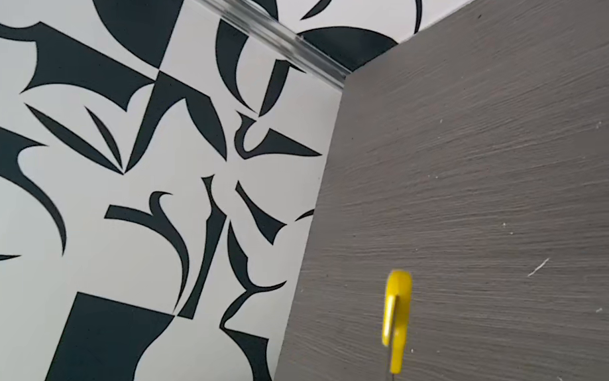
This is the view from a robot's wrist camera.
### What depth does the camera see point (349, 312) at? Use centimeters. Leave out the unit.
57

### Is it the case that point (364, 368) is closer to the camera than point (557, 279)? Answer yes or no.
No

### Report the depth value at point (304, 190). Use centimeters. Leave out the unit.
83

### From the camera's point of view, which is nearer: point (587, 188) or point (414, 166)?
point (587, 188)

